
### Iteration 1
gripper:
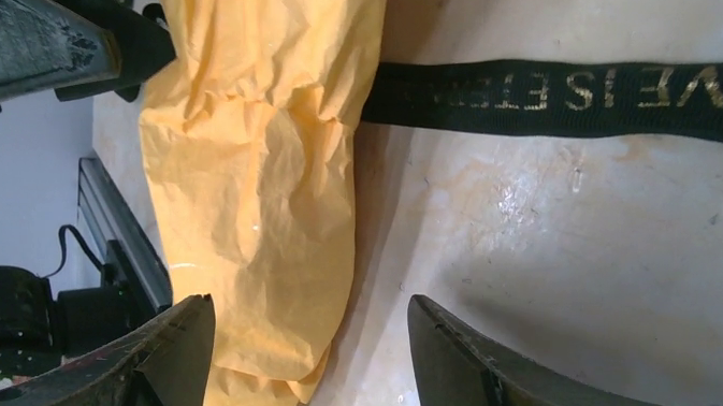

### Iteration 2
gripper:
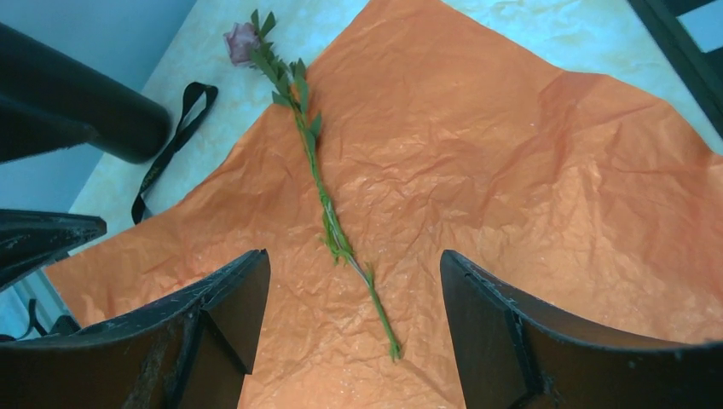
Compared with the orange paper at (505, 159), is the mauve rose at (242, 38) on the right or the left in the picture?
left
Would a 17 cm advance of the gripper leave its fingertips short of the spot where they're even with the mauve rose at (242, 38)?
yes
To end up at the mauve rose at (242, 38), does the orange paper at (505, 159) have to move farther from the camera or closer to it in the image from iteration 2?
farther
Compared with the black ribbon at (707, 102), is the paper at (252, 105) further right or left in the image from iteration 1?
left
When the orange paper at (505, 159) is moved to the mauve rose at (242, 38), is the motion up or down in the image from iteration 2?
up
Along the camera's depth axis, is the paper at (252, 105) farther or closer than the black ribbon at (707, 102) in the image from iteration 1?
farther
